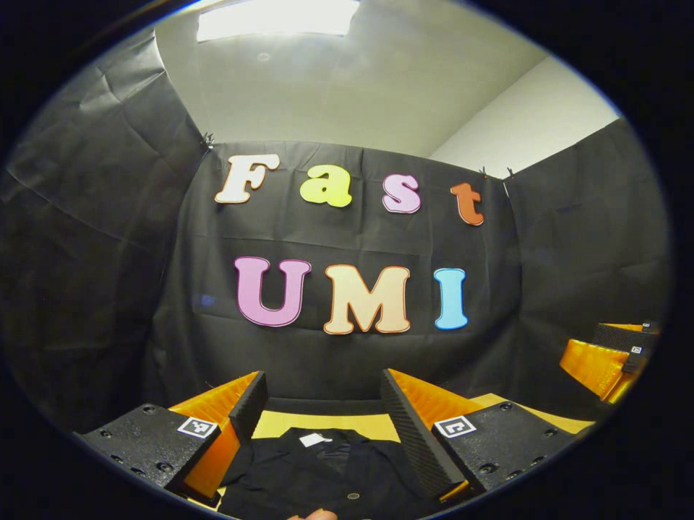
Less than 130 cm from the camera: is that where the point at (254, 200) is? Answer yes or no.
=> Yes
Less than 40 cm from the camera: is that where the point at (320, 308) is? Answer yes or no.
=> No
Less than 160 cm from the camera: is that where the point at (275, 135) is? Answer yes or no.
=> No
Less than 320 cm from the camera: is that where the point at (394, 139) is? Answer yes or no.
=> Yes
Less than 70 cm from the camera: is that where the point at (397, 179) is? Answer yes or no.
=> No
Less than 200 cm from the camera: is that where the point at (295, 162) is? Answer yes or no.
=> Yes
